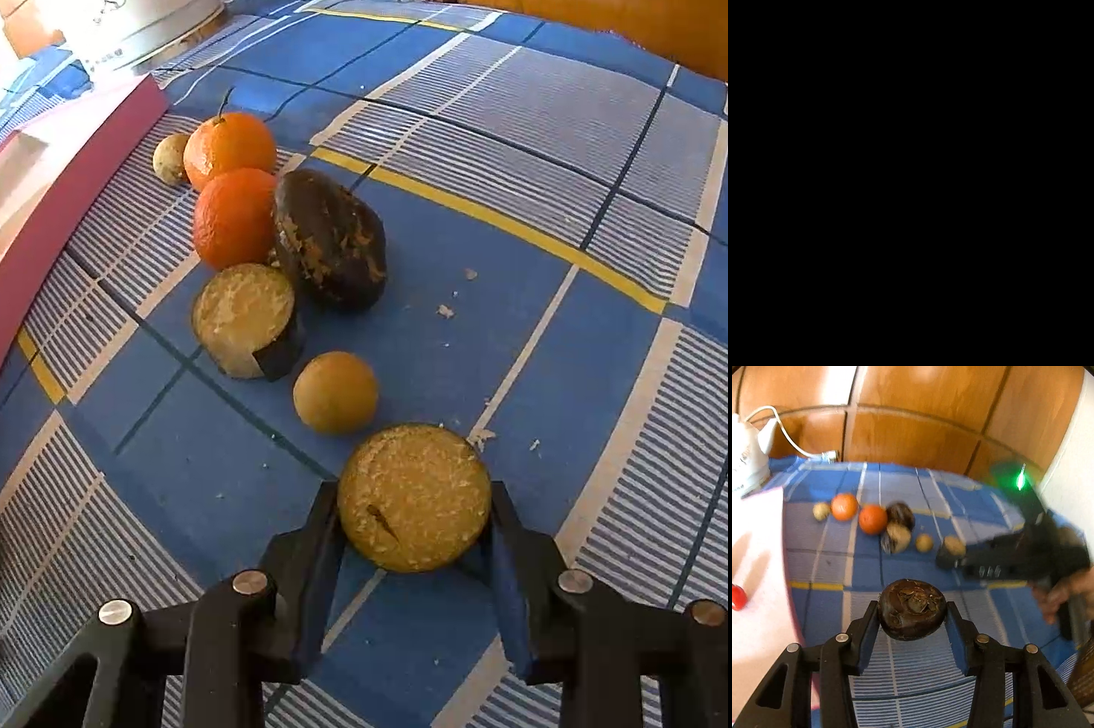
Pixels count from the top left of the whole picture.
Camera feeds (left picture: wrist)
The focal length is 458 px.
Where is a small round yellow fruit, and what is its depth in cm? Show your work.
Position in the image: (335, 403)
Endpoints: (292, 393), (378, 393)
Size in the image = 378 − 292 = 86 px
True size ≈ 2.4 cm
Distance from the camera = focal length × true size / size in the image = 458 × 2.4 / 86 = 12.8 cm
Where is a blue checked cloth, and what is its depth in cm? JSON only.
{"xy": [681, 315], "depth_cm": 14.0}
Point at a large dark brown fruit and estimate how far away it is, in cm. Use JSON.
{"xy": [331, 242], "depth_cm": 12.2}
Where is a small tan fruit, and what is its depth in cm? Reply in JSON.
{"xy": [169, 158], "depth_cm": 17.6}
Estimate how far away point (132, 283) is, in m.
0.17
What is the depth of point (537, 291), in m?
0.15
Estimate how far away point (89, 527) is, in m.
0.12
